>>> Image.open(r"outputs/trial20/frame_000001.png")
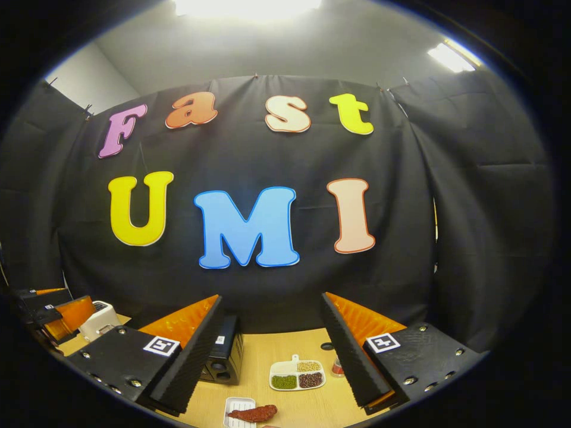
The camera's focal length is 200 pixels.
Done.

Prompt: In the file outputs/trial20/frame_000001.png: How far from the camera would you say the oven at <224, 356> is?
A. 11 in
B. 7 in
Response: A

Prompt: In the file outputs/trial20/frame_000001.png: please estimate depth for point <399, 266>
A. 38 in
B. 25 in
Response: B

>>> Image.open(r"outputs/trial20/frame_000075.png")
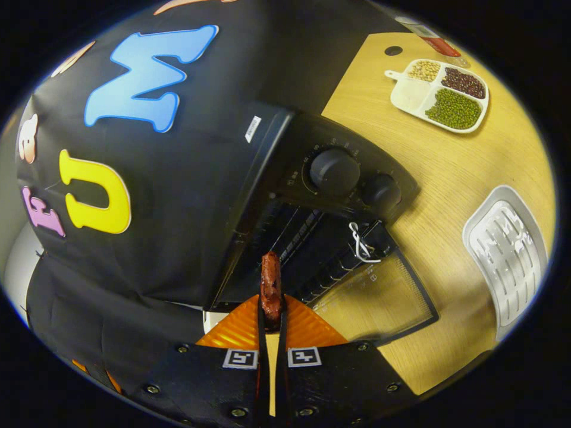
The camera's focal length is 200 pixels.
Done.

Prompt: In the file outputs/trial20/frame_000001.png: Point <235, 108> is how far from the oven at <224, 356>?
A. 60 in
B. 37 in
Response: B

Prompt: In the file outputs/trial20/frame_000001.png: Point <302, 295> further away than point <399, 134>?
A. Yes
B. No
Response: B

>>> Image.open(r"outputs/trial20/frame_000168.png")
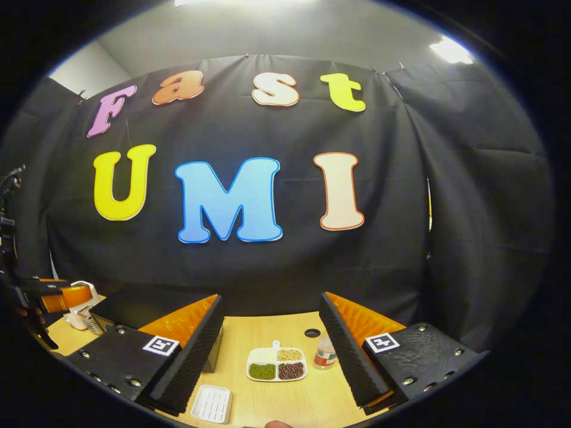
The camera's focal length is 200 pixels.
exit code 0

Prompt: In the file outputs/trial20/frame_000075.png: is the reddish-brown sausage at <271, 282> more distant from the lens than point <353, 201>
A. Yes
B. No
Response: B

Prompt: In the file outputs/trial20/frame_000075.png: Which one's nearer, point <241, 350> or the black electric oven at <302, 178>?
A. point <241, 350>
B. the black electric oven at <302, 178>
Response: A

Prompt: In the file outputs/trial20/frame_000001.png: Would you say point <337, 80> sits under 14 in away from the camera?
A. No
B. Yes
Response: A

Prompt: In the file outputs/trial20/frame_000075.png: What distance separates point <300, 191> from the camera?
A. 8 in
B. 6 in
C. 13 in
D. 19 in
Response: B

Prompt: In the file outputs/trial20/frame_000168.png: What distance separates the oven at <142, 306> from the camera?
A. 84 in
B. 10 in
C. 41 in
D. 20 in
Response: D

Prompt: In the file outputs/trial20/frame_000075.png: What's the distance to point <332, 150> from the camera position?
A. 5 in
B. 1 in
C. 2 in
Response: A

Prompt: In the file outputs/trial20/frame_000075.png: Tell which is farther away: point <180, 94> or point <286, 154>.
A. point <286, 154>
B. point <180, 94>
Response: B

